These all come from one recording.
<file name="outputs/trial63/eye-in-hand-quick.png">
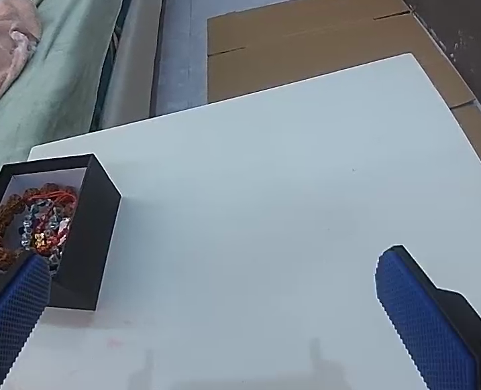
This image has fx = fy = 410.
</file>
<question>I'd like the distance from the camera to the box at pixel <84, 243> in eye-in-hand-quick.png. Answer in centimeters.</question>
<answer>30.3 centimetres or so.</answer>
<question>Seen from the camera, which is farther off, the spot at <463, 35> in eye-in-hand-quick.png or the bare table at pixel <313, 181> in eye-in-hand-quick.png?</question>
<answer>The spot at <463, 35> in eye-in-hand-quick.png is the farther one.</answer>
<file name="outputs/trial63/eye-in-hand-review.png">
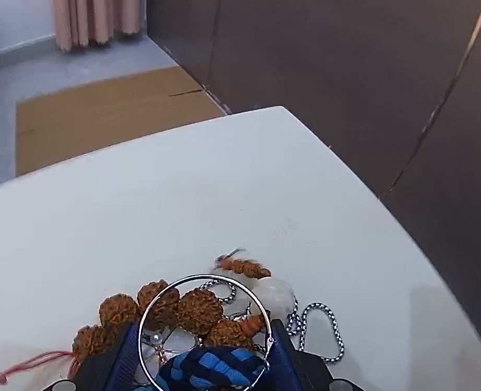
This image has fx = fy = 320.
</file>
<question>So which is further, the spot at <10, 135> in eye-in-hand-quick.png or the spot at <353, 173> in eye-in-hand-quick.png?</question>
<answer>The spot at <10, 135> in eye-in-hand-quick.png lies farther out.</answer>
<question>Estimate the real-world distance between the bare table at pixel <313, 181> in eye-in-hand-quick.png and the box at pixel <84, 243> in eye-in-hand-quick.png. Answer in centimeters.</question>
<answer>The distance is about 18.9 centimetres.</answer>
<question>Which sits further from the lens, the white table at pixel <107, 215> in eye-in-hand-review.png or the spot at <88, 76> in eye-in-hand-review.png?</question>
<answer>The spot at <88, 76> in eye-in-hand-review.png.</answer>
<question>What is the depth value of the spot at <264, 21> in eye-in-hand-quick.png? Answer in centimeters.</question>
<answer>The depth is 130.8 centimetres.</answer>
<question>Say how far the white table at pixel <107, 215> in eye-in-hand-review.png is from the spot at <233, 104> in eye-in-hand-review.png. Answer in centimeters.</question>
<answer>approx 90.5 centimetres</answer>
